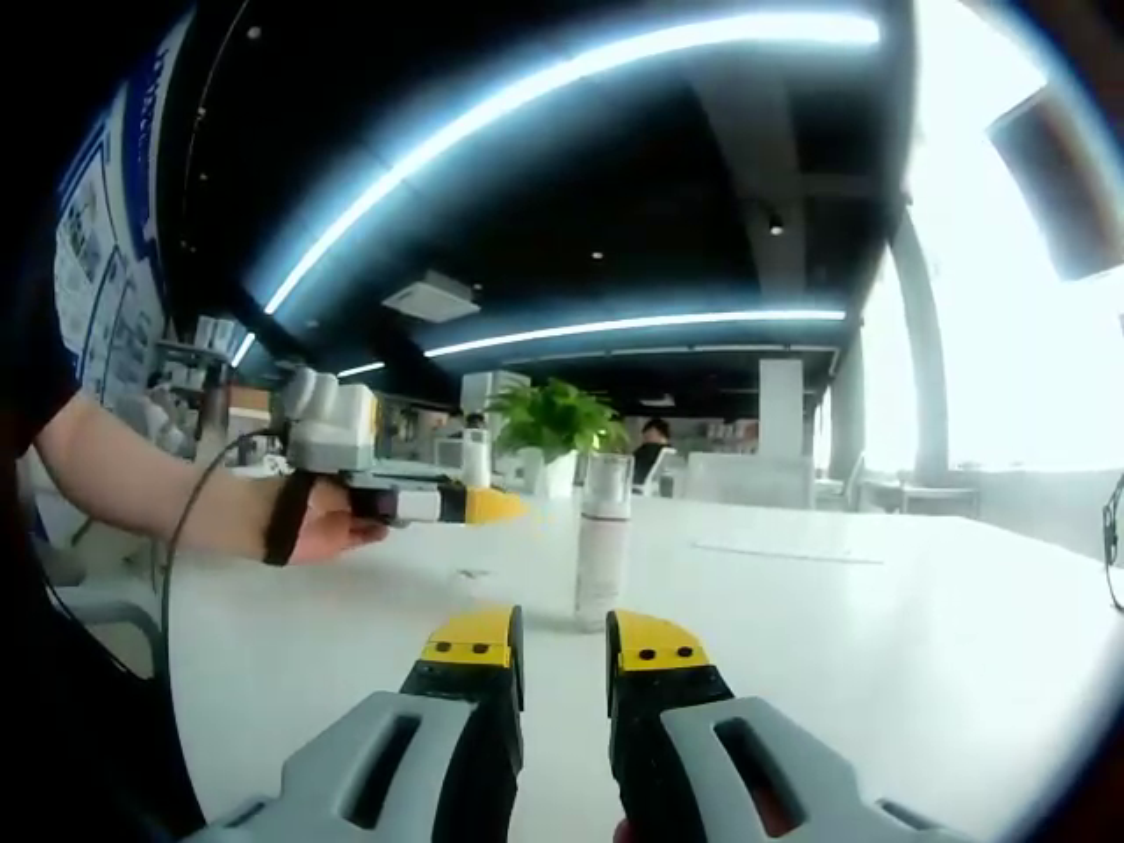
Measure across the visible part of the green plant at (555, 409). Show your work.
Actual size: about 19.7 cm
Endpoints: (550, 380), (563, 454)
Size in the image = sqrt((563 - 550)^2 + (454 - 380)^2) = 75 px
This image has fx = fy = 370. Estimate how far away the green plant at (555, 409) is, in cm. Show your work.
Depth = focal length * actual size / size in the image = 370 * 19.7 / 75 = 97.2 cm
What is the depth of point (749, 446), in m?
5.135
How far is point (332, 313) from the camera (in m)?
3.972
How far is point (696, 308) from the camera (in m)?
3.841
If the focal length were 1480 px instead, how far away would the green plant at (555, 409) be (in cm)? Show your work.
Depth = focal length * actual size / size in the image = 1480 * 19.7 / 75 = 388.7 cm
